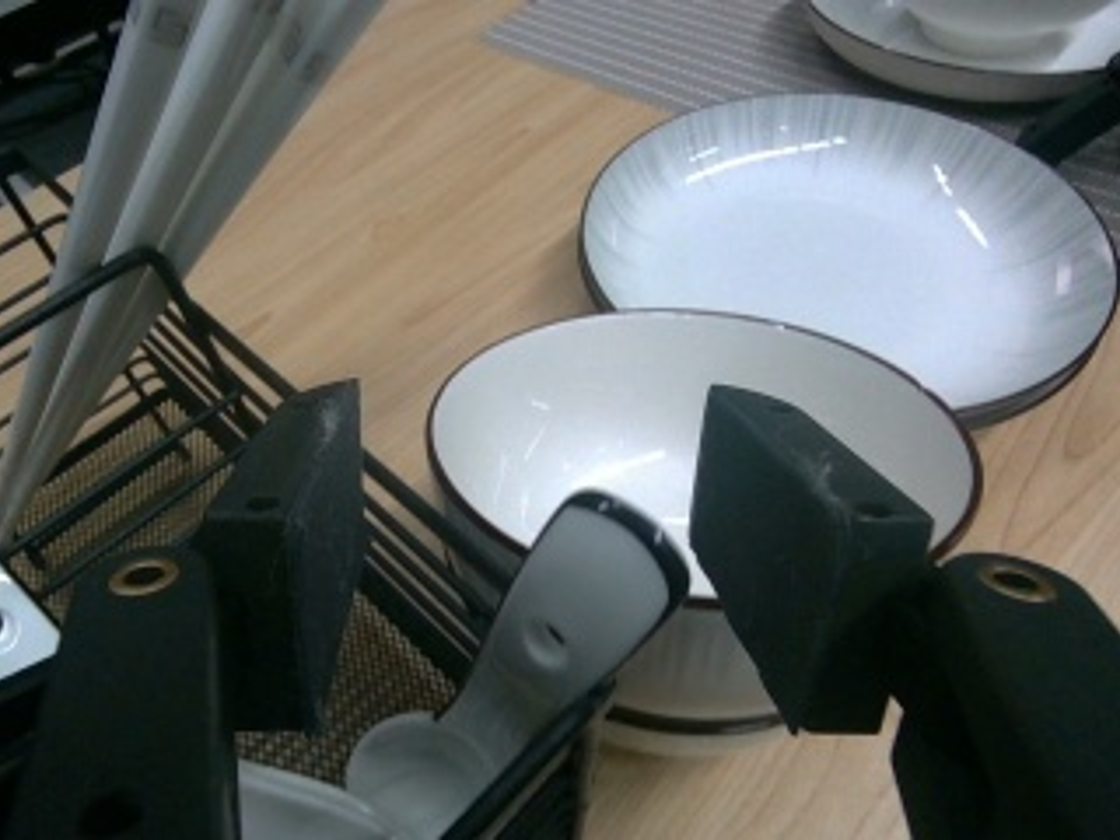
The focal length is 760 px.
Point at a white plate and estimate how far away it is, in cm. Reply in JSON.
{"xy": [845, 218], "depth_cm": 31.7}
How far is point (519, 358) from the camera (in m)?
0.206
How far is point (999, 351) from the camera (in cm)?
25.9
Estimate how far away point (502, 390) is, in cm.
20.2
